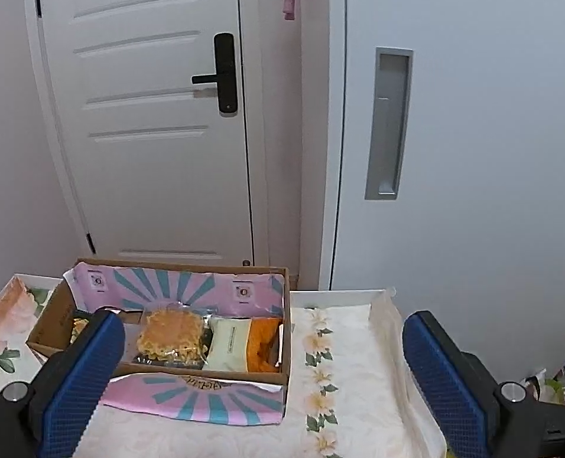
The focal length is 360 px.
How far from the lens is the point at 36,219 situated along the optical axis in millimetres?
1178

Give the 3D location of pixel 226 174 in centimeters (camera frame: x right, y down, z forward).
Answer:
(-20.6, -20.2, 132.5)

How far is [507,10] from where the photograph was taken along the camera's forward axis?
329 millimetres

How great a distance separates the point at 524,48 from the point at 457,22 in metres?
0.11

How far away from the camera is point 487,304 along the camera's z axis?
2.004 ft

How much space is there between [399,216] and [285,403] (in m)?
0.29

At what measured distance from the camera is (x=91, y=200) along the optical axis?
1.39 metres

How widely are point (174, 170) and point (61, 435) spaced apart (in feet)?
4.37

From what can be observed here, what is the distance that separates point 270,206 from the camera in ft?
4.61

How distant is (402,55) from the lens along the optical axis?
374 millimetres

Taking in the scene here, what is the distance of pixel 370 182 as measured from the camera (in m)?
0.47

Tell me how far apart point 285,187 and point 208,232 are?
1.223 feet

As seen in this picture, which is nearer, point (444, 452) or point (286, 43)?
point (444, 452)

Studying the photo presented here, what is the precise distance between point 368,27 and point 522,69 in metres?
0.23

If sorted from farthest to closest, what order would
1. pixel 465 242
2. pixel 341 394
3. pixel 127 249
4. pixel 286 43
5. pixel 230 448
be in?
pixel 127 249 → pixel 286 43 → pixel 465 242 → pixel 341 394 → pixel 230 448

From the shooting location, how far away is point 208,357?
41.7 centimetres

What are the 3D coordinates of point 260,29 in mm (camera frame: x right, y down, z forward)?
(-62, -635, 1034)

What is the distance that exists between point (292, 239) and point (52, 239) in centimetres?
101.0

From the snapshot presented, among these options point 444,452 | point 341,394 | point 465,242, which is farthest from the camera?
point 465,242

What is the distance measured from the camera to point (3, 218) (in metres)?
0.99

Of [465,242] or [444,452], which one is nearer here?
[444,452]

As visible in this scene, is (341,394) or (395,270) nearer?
(341,394)

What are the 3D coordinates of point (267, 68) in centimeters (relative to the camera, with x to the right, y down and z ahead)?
(-4.5, -52.5, 110.6)
